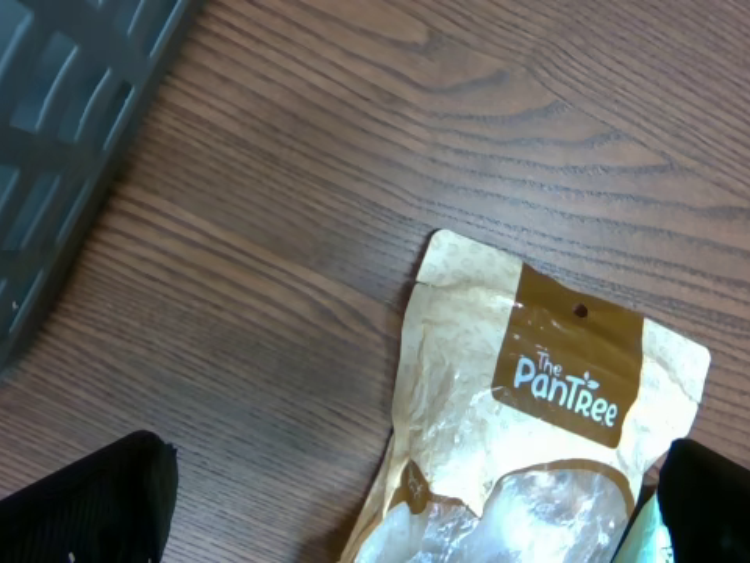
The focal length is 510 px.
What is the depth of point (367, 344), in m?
0.24
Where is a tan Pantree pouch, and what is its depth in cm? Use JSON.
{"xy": [550, 383], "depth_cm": 21.4}
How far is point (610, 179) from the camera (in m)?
0.24
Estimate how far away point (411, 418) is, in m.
0.21
